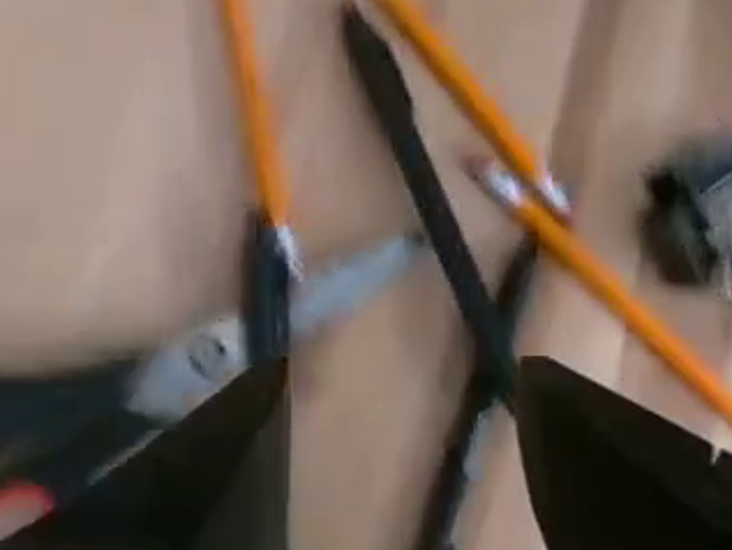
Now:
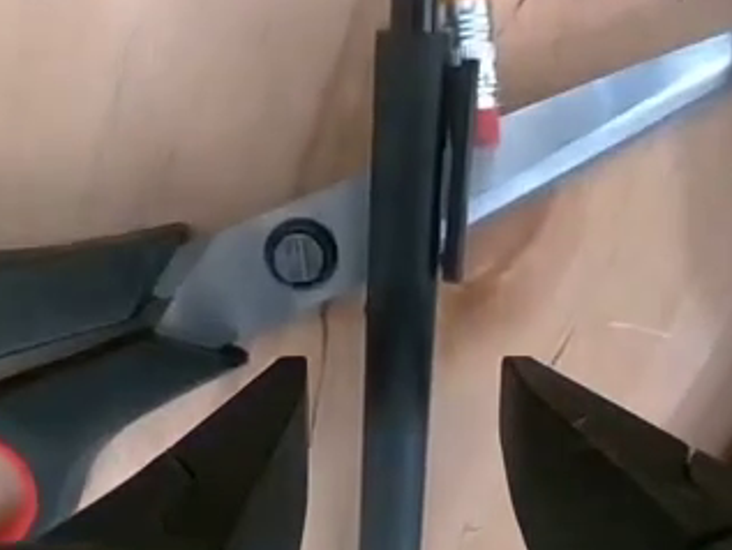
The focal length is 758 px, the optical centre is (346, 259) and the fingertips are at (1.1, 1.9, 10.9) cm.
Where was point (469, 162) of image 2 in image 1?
[289, 301]
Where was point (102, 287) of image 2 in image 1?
[96, 388]
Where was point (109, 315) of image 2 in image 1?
[97, 408]
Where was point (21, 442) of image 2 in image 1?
[37, 493]
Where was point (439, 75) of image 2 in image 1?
[272, 261]
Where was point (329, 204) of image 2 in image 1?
[220, 325]
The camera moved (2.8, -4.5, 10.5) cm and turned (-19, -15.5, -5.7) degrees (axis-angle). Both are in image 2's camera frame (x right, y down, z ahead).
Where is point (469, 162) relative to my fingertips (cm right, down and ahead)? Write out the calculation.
Match in image 1: (289, 301)
Lens distortion: small
Corrected for the turn = (289, 301) rotated by (19, 15.5, 5.7) degrees = (509, 46)
Disparity in y = 46 − 162 = -116 px
Pixels from centre = 46 − 259 = -213 px
Depth = (focal length × move down − pixels from centre × move ahead) / disparity = (758 × (-4.5) − (-213) × 10.5) / (-116) = (-3411 − (-2236.5)) / (-116) = -1174.5 / (-116) = 10.1 cm
Right of the camera = (x − centre x) × depth / focal length = (469 − 346) × 10.1 / 758 = 1.6 cm
Down from the camera = (y − centre y) × depth / focal length = (162 − 259) × 10.1 / 758 = -1.3 cm
Offset = (right, down, depth) − fingertips = (1.6, -1.3, 10.1) − (1.1, 1.9, 10.9) = (0.5, -3.2, -0.8) cm
Is that point where the fingertips would close? no
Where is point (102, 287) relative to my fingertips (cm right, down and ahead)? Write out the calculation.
Match in image 1: (96, 388)
Lens distortion: small
Corrected for the turn = (96, 388) rotated by (19, 15.5, 5.7) degrees = (312, 119)
Disparity in x = 312 − 102 = 210 px
Pixels from centre = 312 − 346 = -34 px
Depth = (focal length × move right − pixels from centre × move ahead) / disparity = (758 × 2.8 − (-34) × 10.5) / 210 = (2122.4 − (-357)) / 210 = 2479.4 / 210 = 11.8 cm
Right of the camera = (x − centre x) × depth / focal length = (102 − 346) × 11.8 / 758 = -3.8 cm
Down from the camera = (y − centre y) × depth / focal length = (287 − 259) × 11.8 / 758 = 0.4 cm
Offset = (right, down, depth) − fingertips = (-3.8, 0.4, 11.8) − (1.1, 1.9, 10.9) = (-4.9, -1.5, 0.9) cm
Is that point where the fingertips would close? maybe
